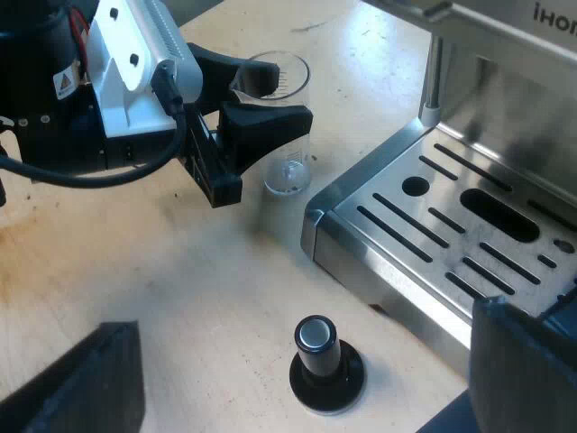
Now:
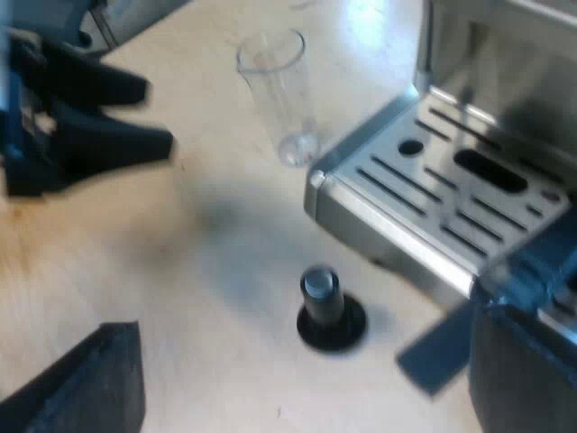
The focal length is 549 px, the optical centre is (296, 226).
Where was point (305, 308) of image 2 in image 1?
[299, 360]
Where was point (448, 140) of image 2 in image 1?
[454, 178]
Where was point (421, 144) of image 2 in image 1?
[426, 182]
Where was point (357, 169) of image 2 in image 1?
[357, 206]
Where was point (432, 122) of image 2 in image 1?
[437, 158]
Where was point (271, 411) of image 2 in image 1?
out of view
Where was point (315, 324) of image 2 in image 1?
[310, 377]
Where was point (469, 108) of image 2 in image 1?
[475, 144]
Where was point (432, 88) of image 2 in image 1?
[438, 123]
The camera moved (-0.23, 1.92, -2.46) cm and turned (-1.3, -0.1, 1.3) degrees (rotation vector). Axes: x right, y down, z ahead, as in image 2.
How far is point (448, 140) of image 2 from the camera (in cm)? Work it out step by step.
Match in image 1: (454, 178)
Lens distortion: small
With the camera's turn undone = (454, 178) rotated by (1.3, 0.1, -1.3) degrees = (454, 162)
Shift in y = 162 − 140 = 22 px
Pixels from centre = 162 − 226 = -64 px
Depth = (focal length × move down − pixels from centre × move ahead) ÷ shift = (549 × 1.92 − (-64) × (-2.46)) ÷ 22 = (1054.08 − 157.44) ÷ 22 = 896.64 ÷ 22 = 40.8 cm
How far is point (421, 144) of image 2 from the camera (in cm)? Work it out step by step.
Match in image 1: (426, 182)
Lens distortion: small
With the camera's turn undone = (426, 182) rotated by (1.3, 0.1, -1.3) degrees = (426, 166)
Shift in y = 166 − 144 = 22 px
Pixels from centre = 166 − 226 = -60 px
Depth = (focal length × move down − pixels from centre × move ahead) ÷ shift = (549 × 1.92 − (-60) × (-2.46)) ÷ 22 = (1054.08 − 147.6) ÷ 22 = 906.48 ÷ 22 = 41.2 cm
